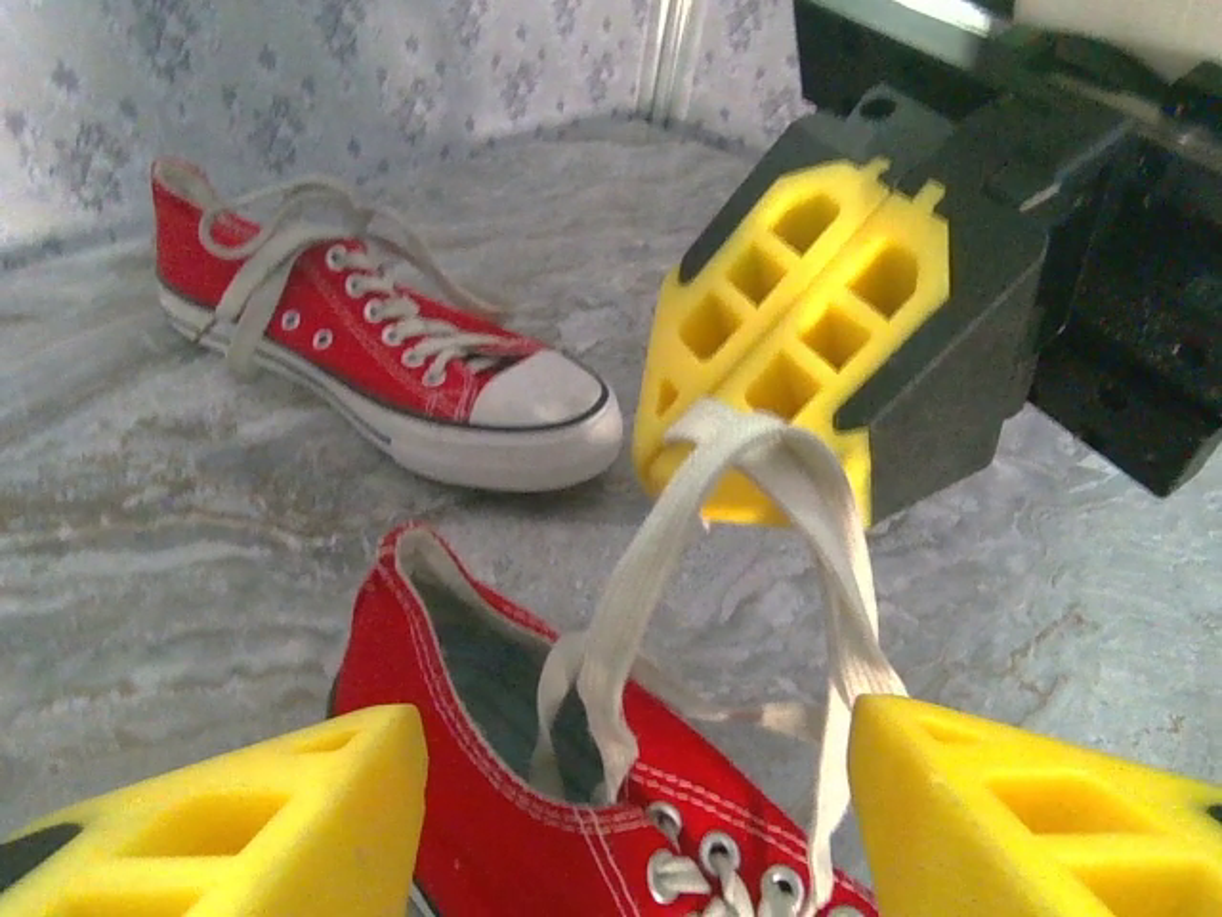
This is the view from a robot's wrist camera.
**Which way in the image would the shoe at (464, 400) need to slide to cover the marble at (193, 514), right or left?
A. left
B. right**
A.

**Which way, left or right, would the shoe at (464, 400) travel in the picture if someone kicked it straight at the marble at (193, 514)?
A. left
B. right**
A.

